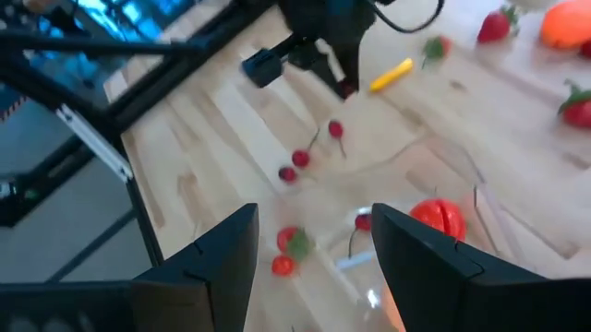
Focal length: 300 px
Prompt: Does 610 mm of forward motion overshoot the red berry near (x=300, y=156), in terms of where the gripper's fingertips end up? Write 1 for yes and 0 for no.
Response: 1

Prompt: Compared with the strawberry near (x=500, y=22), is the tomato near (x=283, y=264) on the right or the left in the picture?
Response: left

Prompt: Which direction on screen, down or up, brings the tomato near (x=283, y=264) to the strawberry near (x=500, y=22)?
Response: up

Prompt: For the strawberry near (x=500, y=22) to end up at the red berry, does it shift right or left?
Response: left

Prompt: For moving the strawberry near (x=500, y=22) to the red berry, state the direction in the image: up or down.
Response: down

